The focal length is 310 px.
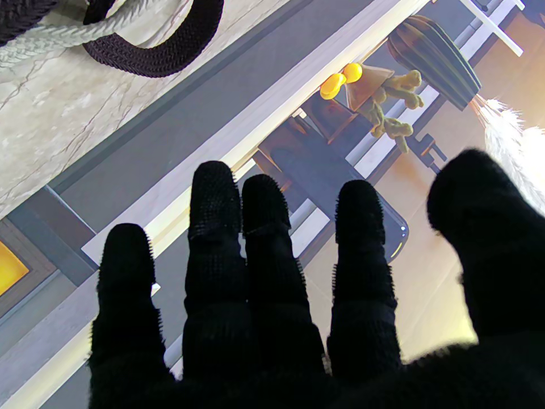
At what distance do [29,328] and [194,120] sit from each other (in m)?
0.308

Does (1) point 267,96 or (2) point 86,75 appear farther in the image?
(1) point 267,96

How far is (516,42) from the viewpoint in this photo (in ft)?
2.044

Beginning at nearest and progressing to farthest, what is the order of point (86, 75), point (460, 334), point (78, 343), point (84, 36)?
point (84, 36) < point (86, 75) < point (78, 343) < point (460, 334)

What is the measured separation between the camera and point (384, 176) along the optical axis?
479 millimetres

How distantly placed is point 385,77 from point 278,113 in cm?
20.8

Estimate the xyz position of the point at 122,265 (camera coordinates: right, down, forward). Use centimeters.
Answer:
(-5.4, 2.2, 11.2)

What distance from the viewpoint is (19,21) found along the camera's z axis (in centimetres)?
13.0

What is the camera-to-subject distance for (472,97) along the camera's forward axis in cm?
56.1

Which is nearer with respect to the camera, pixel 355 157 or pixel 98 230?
pixel 98 230

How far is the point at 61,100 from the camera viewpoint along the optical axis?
0.259 meters

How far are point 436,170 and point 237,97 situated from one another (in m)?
0.338

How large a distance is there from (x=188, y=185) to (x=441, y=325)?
417 millimetres

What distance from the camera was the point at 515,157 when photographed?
22.05 inches

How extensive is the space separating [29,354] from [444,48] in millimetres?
771

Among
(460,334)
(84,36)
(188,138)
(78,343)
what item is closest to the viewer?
(84,36)

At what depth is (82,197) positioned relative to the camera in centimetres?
37.7

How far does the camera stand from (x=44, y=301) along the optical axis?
0.345 meters

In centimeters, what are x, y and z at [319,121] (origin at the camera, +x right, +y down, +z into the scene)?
(7.2, -12.7, 47.3)

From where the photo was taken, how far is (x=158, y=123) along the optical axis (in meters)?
0.414

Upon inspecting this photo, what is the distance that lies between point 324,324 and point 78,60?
387 mm

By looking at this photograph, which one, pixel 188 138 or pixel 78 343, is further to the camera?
pixel 188 138

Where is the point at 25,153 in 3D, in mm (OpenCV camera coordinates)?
(-226, -46, 283)
